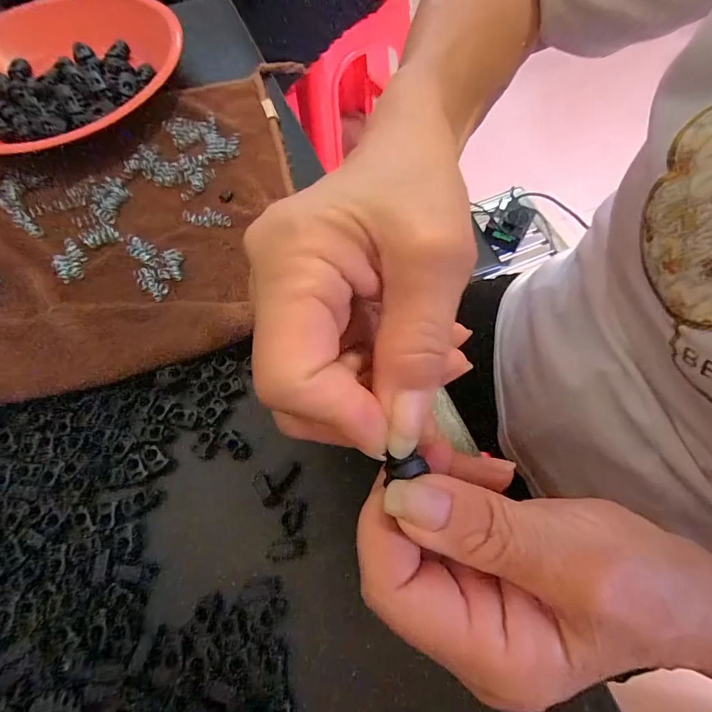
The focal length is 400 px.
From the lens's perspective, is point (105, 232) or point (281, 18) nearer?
point (105, 232)

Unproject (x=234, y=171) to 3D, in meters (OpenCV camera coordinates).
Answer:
(-0.086, -0.130, 0.278)

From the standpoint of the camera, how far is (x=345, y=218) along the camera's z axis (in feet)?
0.367

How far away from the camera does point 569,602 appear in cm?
10.8

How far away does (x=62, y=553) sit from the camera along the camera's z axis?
7.15 inches

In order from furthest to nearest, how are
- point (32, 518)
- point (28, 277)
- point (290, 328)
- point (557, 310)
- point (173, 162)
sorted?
1. point (557, 310)
2. point (173, 162)
3. point (28, 277)
4. point (32, 518)
5. point (290, 328)

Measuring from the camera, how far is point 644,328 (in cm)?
23.1

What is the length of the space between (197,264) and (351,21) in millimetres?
856

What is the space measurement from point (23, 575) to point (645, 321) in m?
0.342

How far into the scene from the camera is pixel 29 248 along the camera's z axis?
10.11 inches

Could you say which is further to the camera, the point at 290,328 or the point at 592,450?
the point at 592,450

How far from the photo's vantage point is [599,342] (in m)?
0.268

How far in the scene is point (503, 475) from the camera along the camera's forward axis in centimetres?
14.7

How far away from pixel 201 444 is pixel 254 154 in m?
0.207

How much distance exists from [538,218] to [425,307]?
773 millimetres

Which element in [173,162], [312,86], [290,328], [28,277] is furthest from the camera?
[312,86]

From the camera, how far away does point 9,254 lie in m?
0.257

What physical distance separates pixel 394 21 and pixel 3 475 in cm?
106.5

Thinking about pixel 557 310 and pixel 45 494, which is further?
pixel 557 310

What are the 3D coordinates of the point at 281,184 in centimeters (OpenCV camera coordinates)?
(-5.2, -11.9, 27.5)

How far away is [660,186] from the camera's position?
19.8cm

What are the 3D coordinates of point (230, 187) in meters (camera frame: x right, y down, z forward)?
(-0.086, -0.116, 0.272)

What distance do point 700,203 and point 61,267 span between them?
0.346 meters
